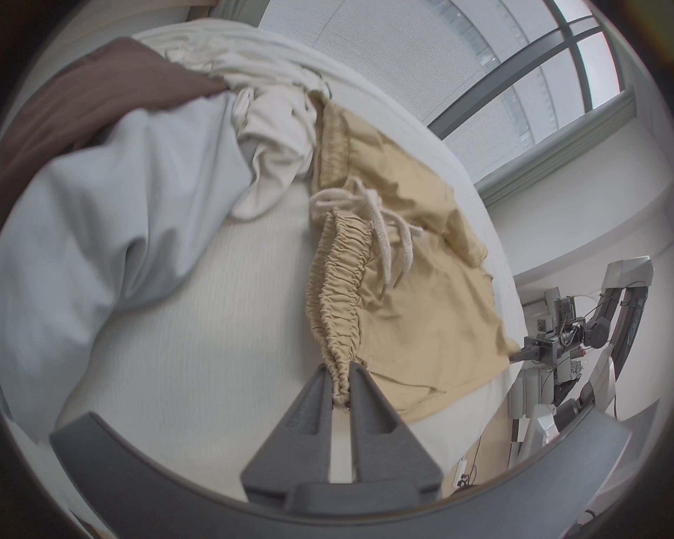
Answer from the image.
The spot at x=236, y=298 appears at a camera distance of 102 mm.
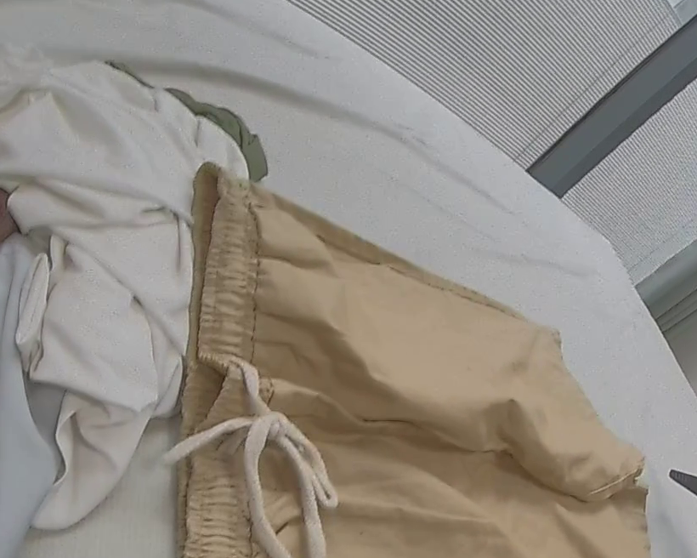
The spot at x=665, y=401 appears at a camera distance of 700 mm.
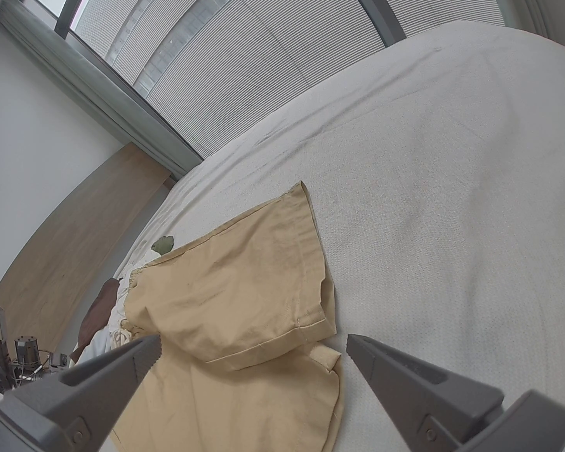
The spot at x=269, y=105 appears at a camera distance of 1063 mm.
